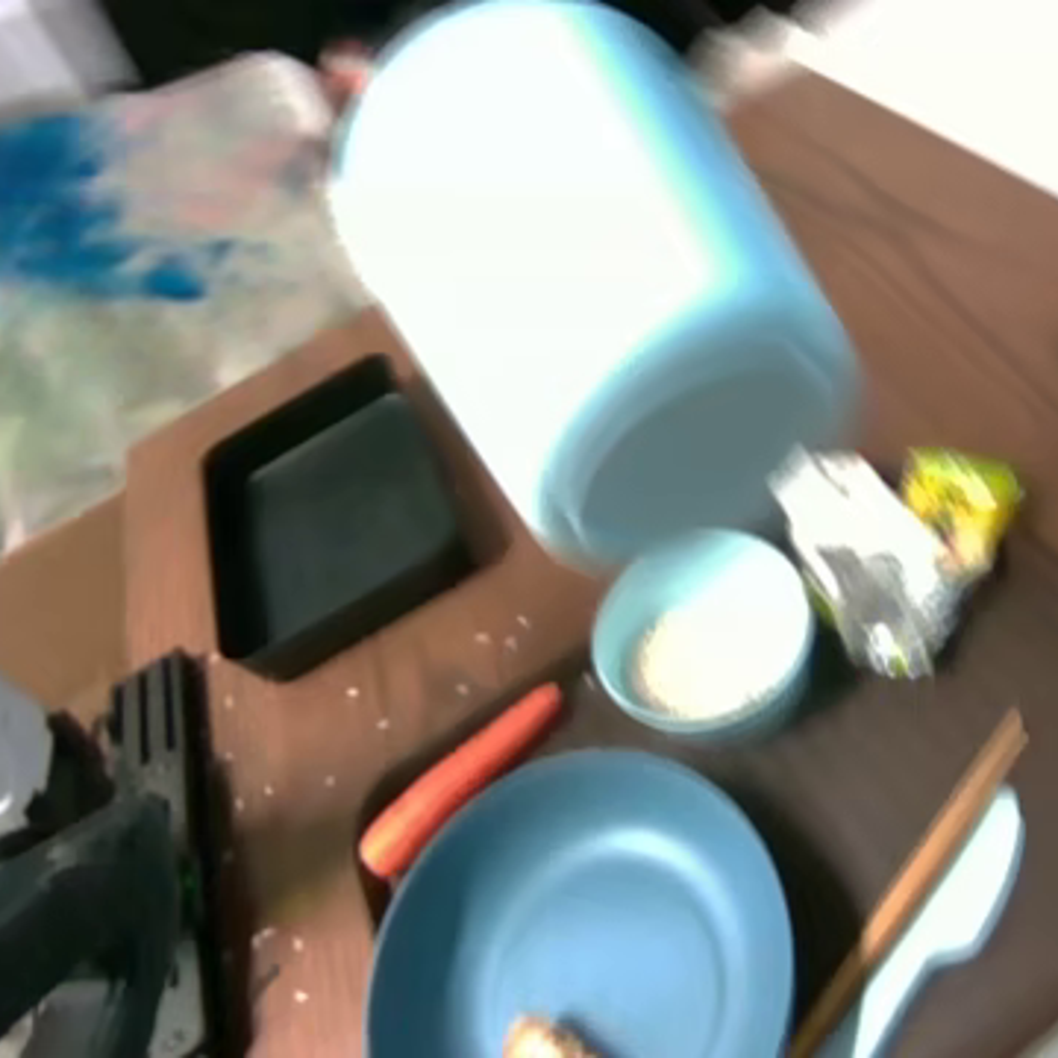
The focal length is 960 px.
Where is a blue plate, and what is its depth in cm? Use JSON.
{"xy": [589, 912], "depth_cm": 47.5}
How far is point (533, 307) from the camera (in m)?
0.15
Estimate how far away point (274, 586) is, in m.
0.73
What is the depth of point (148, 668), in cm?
69.1
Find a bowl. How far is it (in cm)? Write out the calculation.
Position in the image: (718, 571)
Edge pixels: (595, 633), (812, 633)
Apparent size = 812 - 595 = 217 px
Actual size ~ 12.3 cm
Distance = focal length * actual size / apparent size = 960 * 12.3 / 217 = 54.4 cm
